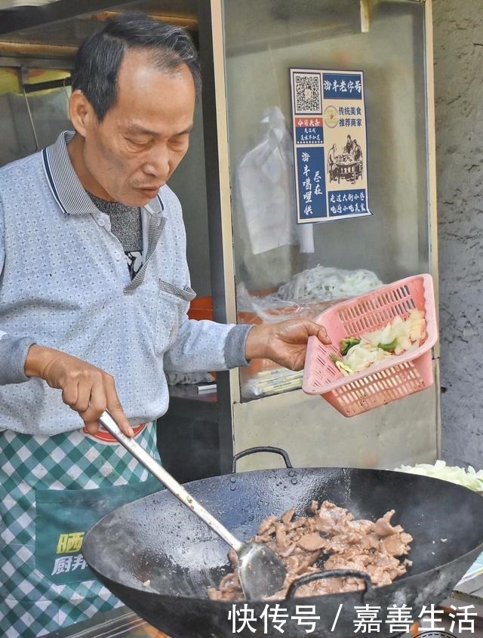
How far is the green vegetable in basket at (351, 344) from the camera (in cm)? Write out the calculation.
Opposite edges: (341, 354), (359, 338)
Physical size ≈ 7.9 cm
Size in the image = √((359 - 341)² + (354 - 338)²) = 24 px
Focal length ≈ 870 px
Distance = focal length · physical size / size in the image = 870 · 7.9 / 24 = 286.4 cm
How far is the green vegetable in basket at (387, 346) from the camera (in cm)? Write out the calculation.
Opposite edges: (377, 345), (397, 345)
Physical size ≈ 6.3 cm
Size in the image = 397 - 377 = 20 px
Distance = focal length · physical size / size in the image = 870 · 6.3 / 20 = 274.1 cm
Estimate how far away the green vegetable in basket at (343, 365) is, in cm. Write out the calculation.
Opposite edges: (330, 354), (352, 373)
Physical size ≈ 8.8 cm
Size in the image = √((352 - 330)² + (373 - 354)²) = 29 px
Distance = focal length · physical size / size in the image = 870 · 8.8 / 29 = 264.0 cm
